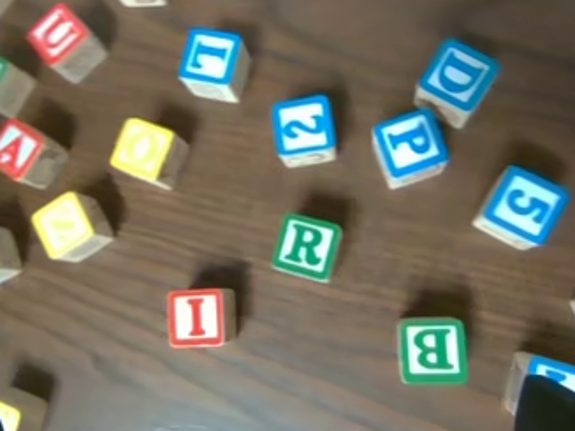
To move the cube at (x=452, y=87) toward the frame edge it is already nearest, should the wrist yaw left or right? left
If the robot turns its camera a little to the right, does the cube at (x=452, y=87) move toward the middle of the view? yes
